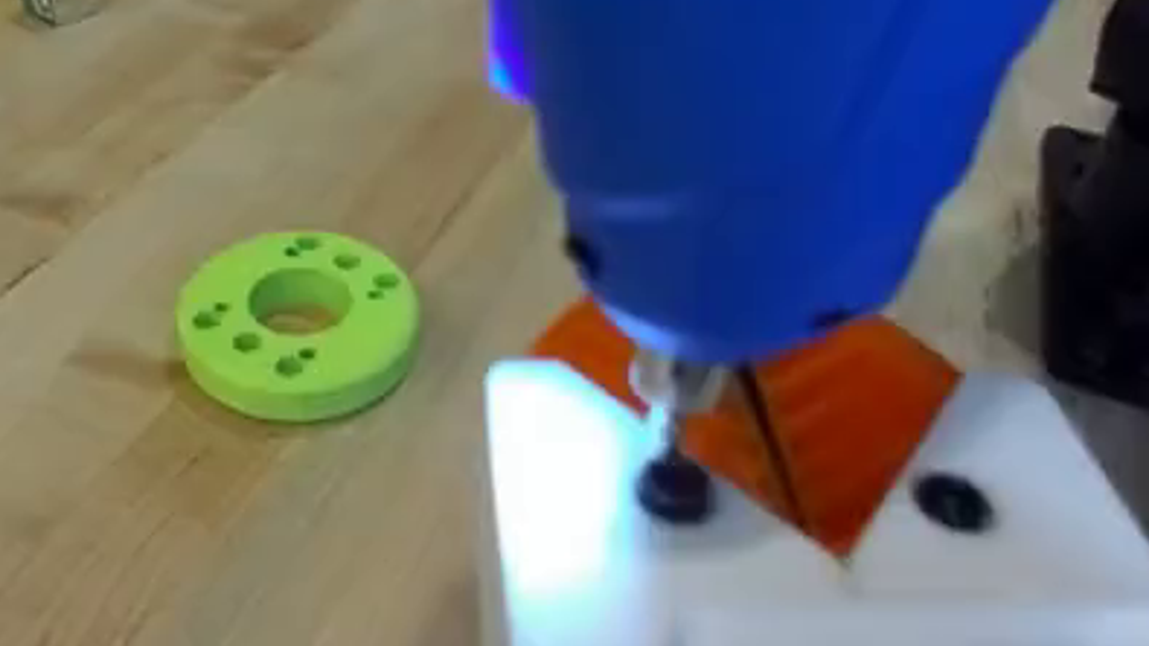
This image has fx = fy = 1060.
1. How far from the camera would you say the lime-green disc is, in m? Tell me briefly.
Close to 0.410 metres.
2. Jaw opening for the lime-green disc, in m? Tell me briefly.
0.085 metres wide.
